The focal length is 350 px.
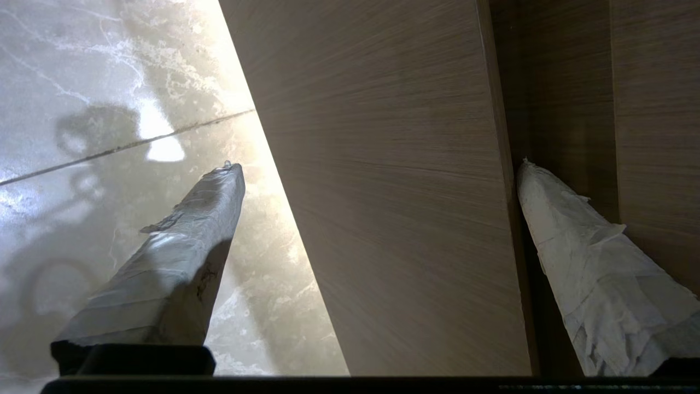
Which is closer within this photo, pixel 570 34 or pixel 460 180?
pixel 570 34

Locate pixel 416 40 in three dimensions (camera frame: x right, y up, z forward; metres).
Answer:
(0.022, 0.052, 0.116)

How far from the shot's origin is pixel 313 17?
169 millimetres

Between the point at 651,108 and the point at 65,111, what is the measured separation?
55.2cm

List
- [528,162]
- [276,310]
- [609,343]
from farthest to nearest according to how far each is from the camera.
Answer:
[276,310], [528,162], [609,343]

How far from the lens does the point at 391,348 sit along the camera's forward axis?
25.4cm

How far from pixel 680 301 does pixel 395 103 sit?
10.2cm

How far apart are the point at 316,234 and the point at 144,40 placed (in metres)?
0.37

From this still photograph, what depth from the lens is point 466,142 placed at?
0.377ft

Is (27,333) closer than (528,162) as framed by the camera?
No

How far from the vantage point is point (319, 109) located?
19.9 centimetres

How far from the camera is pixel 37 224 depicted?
1.411 ft

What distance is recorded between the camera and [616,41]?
7.7 centimetres

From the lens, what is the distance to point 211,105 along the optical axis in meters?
0.51

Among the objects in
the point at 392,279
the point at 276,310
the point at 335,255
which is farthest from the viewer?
the point at 276,310

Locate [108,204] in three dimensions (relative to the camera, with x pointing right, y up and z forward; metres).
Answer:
(-0.320, -0.008, 0.462)

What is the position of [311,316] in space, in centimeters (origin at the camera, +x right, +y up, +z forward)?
(-7.1, -21.2, 63.6)

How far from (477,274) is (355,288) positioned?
5.74 inches

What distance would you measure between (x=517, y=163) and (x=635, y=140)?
0.03m

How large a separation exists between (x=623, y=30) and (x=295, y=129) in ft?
0.65

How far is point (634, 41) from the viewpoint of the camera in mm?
74

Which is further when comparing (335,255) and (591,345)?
(335,255)

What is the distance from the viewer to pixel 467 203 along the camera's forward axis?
0.13 m
